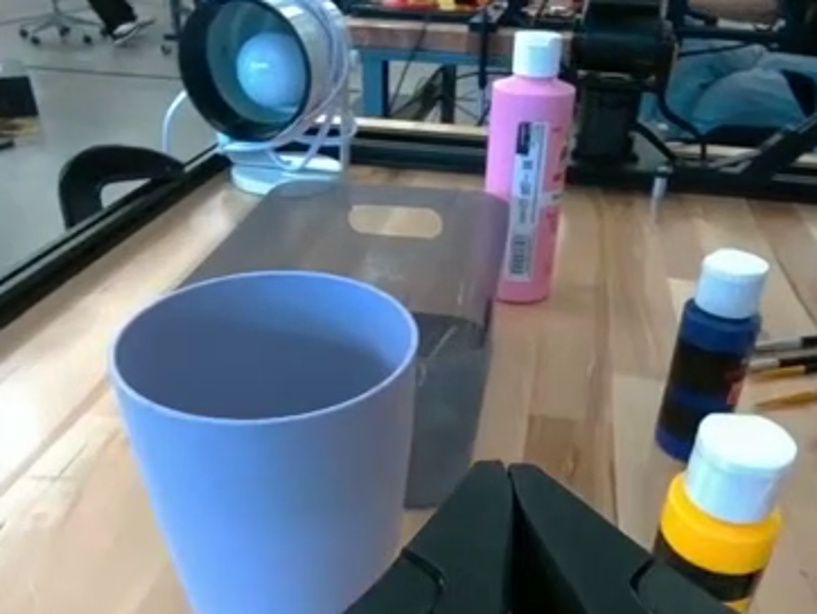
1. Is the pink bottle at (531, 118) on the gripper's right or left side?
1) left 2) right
2)
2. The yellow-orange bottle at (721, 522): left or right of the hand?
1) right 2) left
1)
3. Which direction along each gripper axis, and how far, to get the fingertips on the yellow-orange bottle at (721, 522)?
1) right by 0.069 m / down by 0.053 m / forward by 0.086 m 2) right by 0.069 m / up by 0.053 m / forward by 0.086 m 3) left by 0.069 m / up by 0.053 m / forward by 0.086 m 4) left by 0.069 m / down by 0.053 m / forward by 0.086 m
1)
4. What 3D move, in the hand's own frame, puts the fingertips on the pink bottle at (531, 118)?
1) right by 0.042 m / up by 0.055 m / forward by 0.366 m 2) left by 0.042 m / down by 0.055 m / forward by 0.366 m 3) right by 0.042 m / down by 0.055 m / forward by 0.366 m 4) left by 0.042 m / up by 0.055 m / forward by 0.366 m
1)
